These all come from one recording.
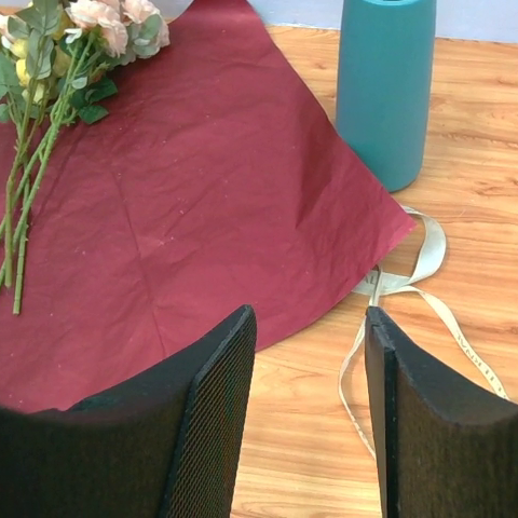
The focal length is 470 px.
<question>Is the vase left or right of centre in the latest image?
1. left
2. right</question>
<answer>2</answer>
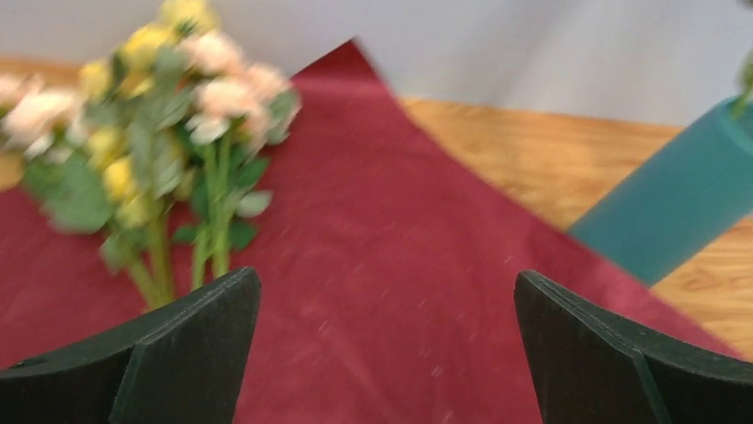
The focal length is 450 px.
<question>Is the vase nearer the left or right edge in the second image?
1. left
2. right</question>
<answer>2</answer>
